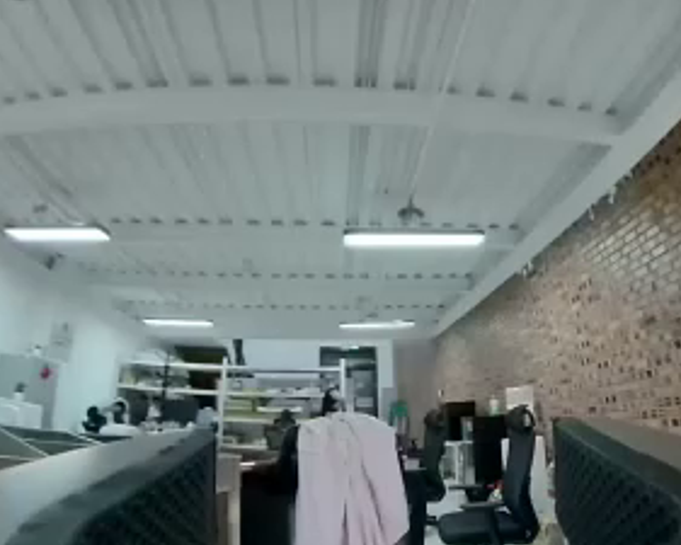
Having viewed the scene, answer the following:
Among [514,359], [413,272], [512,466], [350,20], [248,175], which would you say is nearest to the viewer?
[350,20]

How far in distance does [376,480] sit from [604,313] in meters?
2.155

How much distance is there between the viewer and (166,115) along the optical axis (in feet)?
6.447

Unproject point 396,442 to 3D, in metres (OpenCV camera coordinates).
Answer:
(0.144, 0.469, 0.951)

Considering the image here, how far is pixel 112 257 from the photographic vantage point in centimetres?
450.6

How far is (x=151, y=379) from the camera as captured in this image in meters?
5.403

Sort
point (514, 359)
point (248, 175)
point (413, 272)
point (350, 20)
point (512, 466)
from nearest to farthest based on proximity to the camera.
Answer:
point (350, 20) → point (512, 466) → point (248, 175) → point (514, 359) → point (413, 272)

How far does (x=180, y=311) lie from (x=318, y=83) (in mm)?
4618

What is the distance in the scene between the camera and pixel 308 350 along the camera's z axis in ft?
17.902

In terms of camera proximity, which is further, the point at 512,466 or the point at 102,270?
the point at 102,270

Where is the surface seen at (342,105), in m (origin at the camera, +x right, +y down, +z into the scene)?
(-0.002, -0.960, 1.970)

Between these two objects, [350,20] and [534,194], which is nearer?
[350,20]

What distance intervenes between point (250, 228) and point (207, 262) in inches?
50.02

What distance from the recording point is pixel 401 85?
197.5cm

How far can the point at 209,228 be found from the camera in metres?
3.690

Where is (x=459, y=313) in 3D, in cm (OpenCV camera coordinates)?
(167.3, 60.4, 498.4)

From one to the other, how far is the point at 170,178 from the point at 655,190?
353.4cm

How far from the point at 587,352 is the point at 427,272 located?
264.7 centimetres

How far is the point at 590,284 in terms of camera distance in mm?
2301

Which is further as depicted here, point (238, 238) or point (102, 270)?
point (102, 270)

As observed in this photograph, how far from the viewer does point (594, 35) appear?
1.452 m

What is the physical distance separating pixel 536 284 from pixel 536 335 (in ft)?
1.576

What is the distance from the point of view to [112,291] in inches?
205.82
